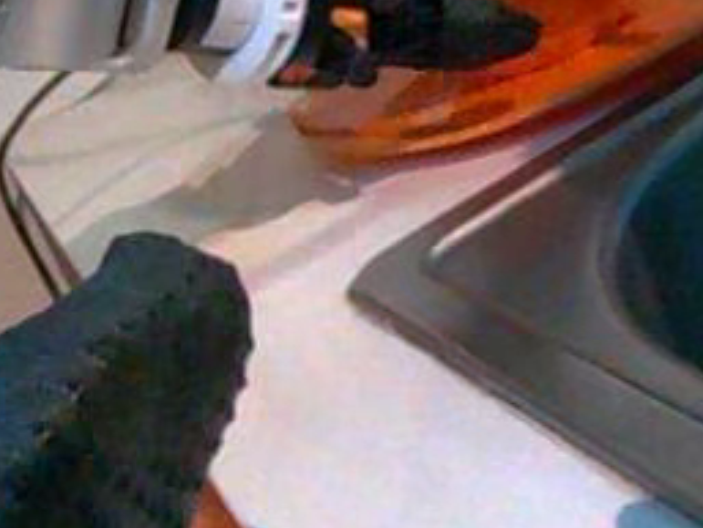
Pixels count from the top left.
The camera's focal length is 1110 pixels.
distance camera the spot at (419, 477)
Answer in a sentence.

Its depth is about 262 mm.

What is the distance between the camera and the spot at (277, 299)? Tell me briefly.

397 mm or so.

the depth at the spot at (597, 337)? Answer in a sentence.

The camera is 277 mm from the spot at (597, 337).

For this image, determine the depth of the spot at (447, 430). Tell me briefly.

Looks like 273 mm.

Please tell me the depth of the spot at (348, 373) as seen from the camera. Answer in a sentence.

It's about 323 mm away.

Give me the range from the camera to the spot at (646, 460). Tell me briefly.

222 mm.

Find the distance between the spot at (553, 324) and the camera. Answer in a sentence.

I'd say 290 mm.

